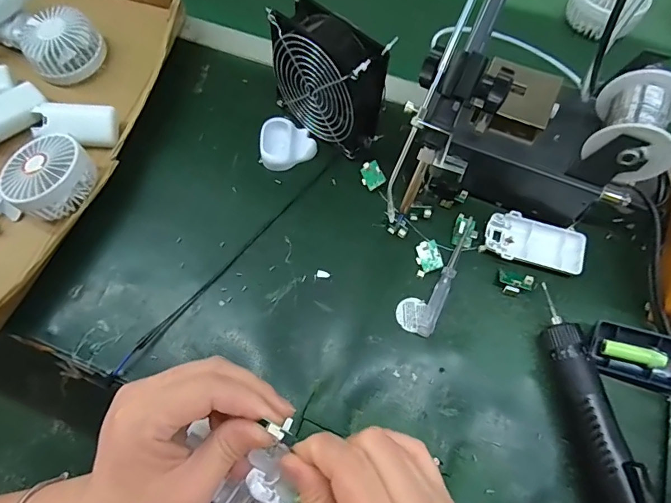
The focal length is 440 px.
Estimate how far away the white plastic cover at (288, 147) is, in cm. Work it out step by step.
Edge pixels: (258, 145), (317, 145)
Physical size across the line of sight: about 6.6 cm
Size in the image = 317 - 258 = 59 px
Depth = focal length * physical size / size in the image = 440 * 6.6 / 59 = 49.2 cm
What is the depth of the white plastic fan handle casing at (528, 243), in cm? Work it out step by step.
Edge pixels: (485, 229), (585, 253)
Physical size across the line of sight: about 10.4 cm
Size in the image = sqrt((585 - 485)^2 + (253 - 229)^2) = 103 px
Depth = focal length * physical size / size in the image = 440 * 10.4 / 103 = 44.4 cm
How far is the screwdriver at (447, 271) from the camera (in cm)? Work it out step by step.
Edge pixels: (471, 217), (422, 337)
Physical size across the line of sight: about 12.8 cm
Size in the image = sqrt((471 - 422)^2 + (337 - 217)^2) = 130 px
Depth = focal length * physical size / size in the image = 440 * 12.8 / 130 = 43.3 cm
